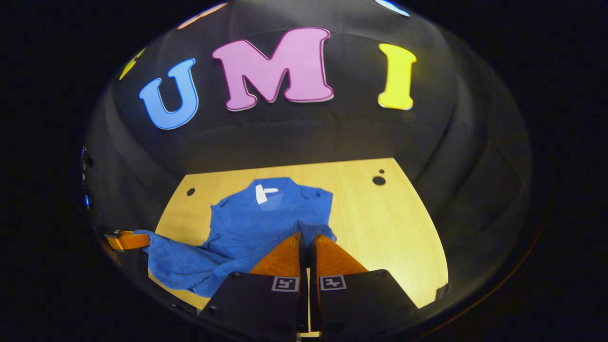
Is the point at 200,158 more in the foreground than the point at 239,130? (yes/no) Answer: no
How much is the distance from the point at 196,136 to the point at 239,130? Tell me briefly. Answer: About 22 centimetres apart.
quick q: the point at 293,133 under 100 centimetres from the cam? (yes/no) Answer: yes
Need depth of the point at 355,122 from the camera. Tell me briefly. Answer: Maybe 52 centimetres.
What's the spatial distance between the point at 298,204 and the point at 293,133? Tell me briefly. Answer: Estimated: 30 centimetres.
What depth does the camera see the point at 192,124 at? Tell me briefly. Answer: Close to 47 centimetres.
